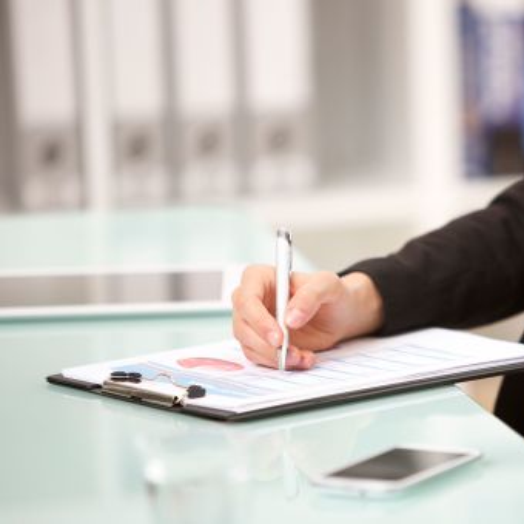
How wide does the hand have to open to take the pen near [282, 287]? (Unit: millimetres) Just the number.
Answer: 9
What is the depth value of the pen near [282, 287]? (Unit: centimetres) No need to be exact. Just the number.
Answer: 142
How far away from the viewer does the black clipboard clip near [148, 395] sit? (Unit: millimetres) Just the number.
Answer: 1311
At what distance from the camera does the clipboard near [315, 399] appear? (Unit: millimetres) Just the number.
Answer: 1304
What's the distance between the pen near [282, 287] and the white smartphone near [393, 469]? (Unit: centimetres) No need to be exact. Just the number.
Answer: 30
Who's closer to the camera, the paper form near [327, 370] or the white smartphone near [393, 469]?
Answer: white smartphone
